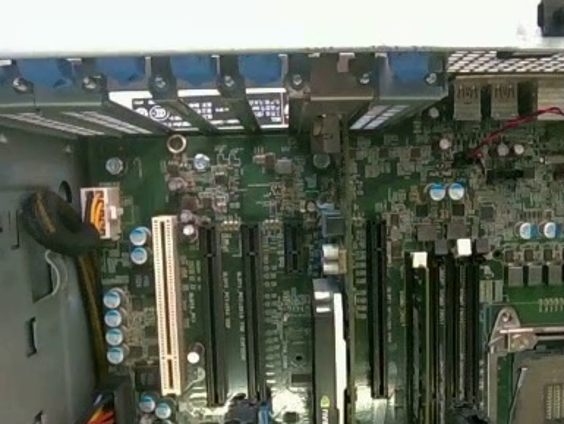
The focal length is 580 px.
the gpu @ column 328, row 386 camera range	21.7 cm
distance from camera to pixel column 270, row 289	28.8 cm
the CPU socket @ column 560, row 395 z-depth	28.7 cm
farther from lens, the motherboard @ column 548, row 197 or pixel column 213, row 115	the motherboard @ column 548, row 197
